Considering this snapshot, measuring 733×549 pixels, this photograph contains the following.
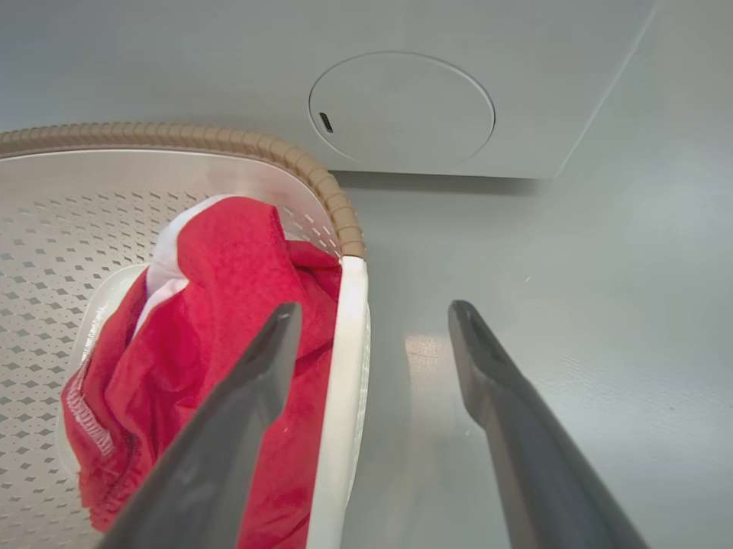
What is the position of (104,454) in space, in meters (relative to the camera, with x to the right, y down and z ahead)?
(-0.133, 0.092, 0.190)

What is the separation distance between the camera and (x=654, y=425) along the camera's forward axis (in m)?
0.238

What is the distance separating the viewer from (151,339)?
0.648 ft

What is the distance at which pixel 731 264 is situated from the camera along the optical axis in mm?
265

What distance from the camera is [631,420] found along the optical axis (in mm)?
242

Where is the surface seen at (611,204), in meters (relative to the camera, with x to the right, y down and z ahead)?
(0.188, -0.054, 0.282)

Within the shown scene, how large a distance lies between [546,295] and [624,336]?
0.064 meters

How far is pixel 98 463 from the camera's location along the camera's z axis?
0.188 metres

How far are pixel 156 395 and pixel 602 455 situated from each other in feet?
0.912

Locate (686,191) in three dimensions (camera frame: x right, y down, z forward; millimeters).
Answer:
(251, -66, 283)

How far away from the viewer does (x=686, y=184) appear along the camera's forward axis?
0.284 metres

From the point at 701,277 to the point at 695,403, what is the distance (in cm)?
9.5

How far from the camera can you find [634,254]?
10.99 inches

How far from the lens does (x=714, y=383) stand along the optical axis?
0.240 m

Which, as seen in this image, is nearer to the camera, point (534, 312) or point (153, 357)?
point (153, 357)

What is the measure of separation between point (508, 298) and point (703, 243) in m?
0.159

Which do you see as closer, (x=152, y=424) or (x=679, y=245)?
(x=152, y=424)

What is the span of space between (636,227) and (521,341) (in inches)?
5.11

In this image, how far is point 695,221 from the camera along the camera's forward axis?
10.98 inches

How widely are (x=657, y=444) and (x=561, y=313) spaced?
0.355 feet
